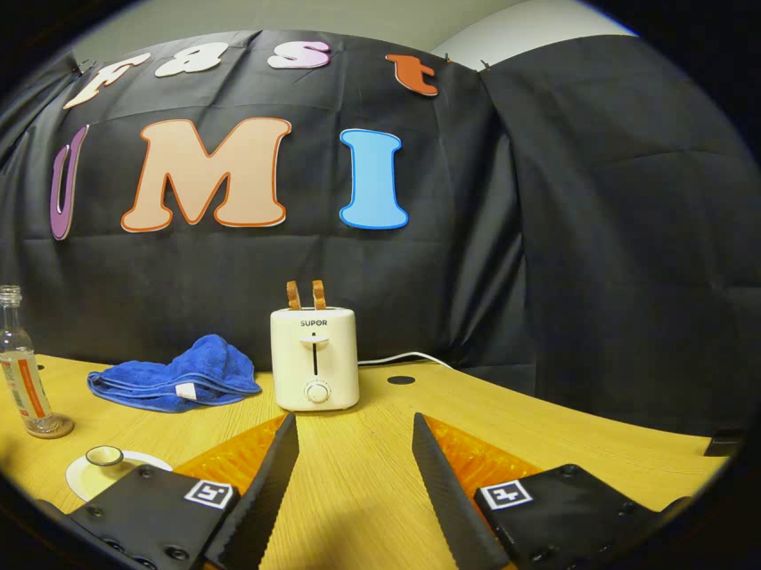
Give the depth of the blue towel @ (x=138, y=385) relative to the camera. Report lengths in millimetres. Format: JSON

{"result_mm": 373}

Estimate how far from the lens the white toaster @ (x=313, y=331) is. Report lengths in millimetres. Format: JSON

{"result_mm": 390}

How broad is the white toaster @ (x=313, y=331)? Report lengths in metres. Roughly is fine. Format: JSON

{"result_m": 0.12}

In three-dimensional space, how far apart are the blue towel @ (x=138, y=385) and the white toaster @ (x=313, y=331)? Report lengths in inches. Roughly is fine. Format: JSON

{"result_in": 14}

